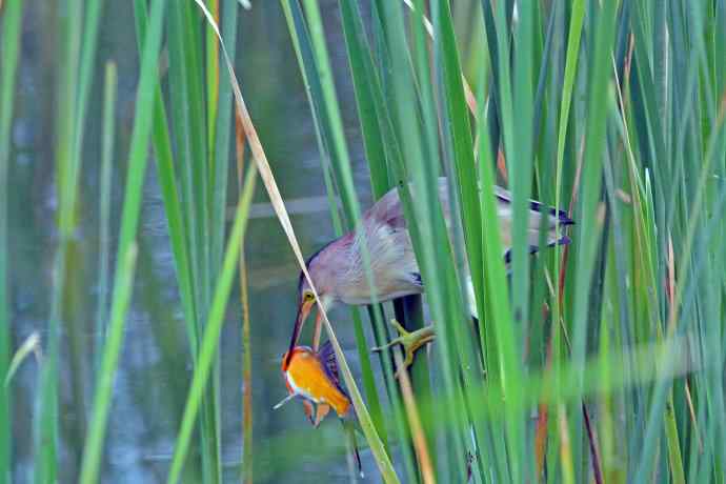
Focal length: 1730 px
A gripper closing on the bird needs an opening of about 0.11 m.
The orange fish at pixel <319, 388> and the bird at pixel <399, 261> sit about 0.11 m from each other.
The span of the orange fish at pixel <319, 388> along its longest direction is 0.10 m.
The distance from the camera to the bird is 1.22 m.
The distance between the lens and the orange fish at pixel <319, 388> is 1.24 m.
